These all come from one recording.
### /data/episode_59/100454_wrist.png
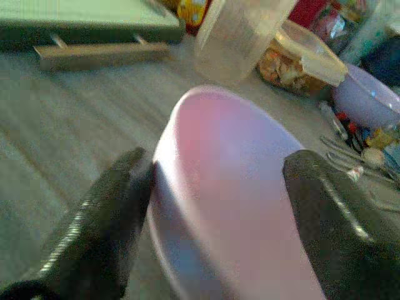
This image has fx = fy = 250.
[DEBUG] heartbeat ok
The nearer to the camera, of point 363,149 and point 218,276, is point 218,276.
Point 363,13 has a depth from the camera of 45.4 cm.
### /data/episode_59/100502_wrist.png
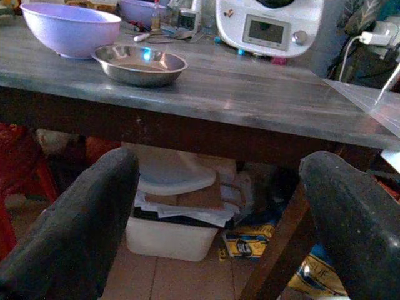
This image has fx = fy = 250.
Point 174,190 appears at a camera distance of 76.7 cm.
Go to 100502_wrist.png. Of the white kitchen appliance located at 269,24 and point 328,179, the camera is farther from the white kitchen appliance located at 269,24.
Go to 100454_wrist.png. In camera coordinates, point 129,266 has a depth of 7.1 cm.
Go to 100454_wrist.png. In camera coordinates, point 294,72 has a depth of 36.2 cm.
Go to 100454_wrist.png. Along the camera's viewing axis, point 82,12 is 23.8 cm out.
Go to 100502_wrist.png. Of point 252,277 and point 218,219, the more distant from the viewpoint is point 218,219.
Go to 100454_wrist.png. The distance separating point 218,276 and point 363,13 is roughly 55.3 cm.
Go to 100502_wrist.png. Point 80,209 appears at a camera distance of 6.2 cm.
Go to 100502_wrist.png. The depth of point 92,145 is 89.1 cm.
